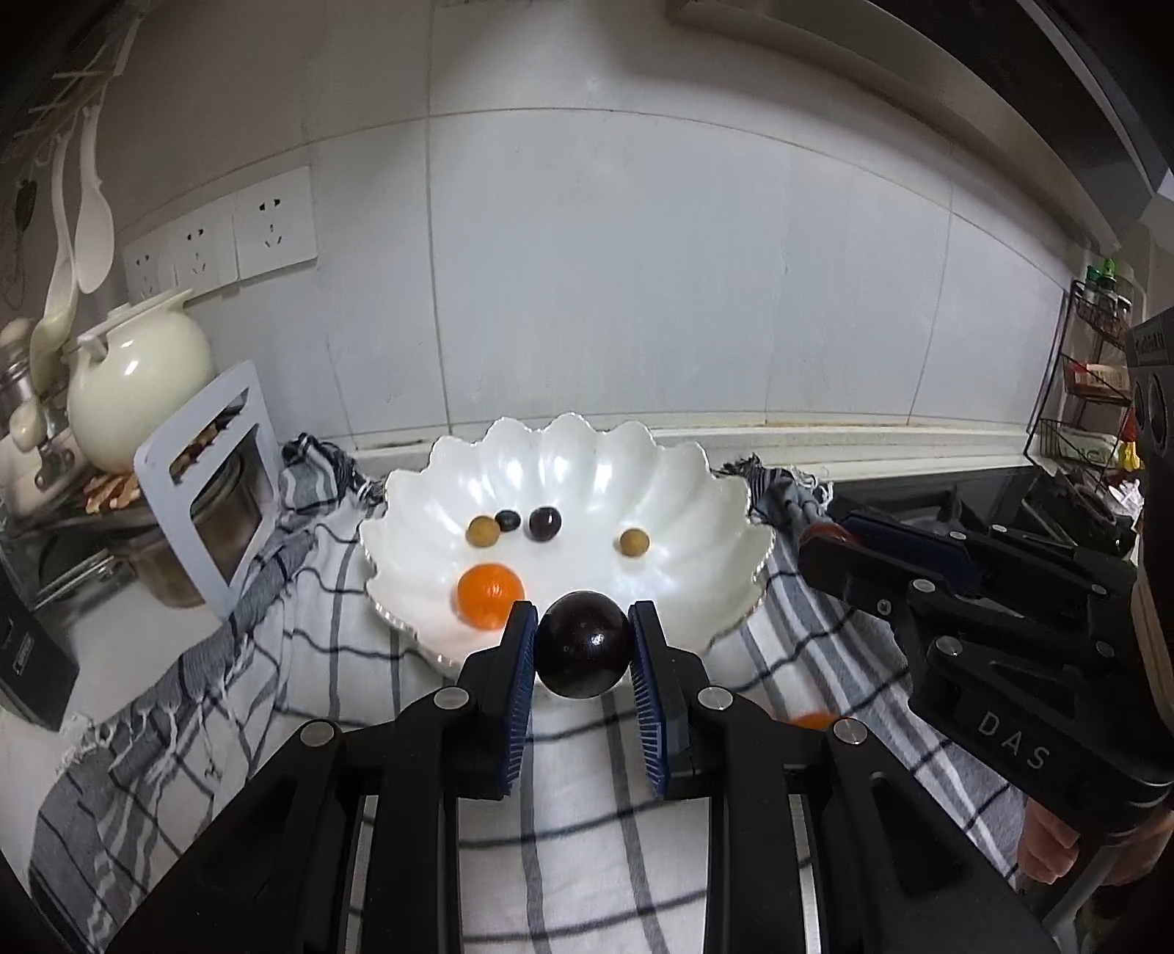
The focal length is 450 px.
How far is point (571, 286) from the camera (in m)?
0.369
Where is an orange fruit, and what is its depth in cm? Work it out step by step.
Position in the image: (491, 588)
Edge pixels: (467, 622), (507, 567)
Size in the image = √((507 − 467)² + (622 − 567)²) = 68 px
True size ≈ 4.5 cm
Distance from the camera = focal length × true size / size in the image = 450 × 4.5 / 68 = 29.8 cm
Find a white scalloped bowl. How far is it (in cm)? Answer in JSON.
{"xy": [609, 481], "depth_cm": 41.6}
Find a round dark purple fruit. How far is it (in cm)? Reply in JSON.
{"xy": [585, 637], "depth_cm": 10.5}
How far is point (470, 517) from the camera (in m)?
0.373
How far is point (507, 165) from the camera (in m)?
0.295
